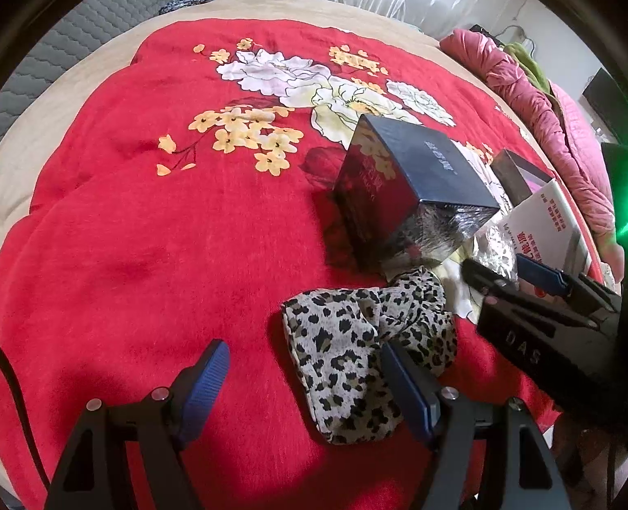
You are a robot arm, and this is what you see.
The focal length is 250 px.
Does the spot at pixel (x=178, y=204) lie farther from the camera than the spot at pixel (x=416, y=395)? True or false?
True
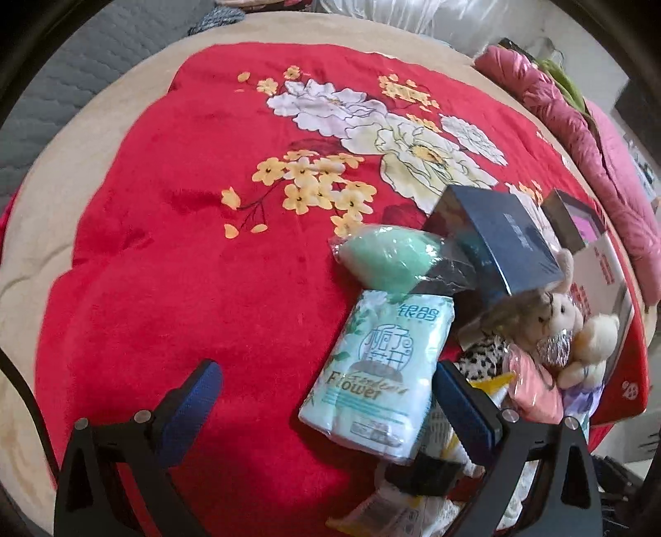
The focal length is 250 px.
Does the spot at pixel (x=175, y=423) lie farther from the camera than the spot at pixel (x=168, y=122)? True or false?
False
